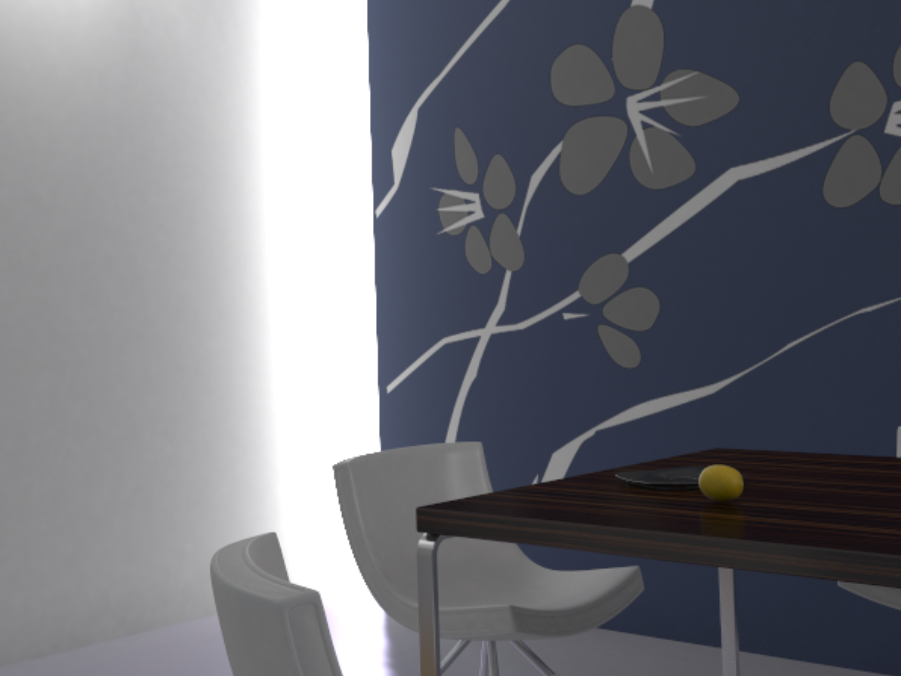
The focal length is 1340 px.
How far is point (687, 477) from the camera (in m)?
2.756
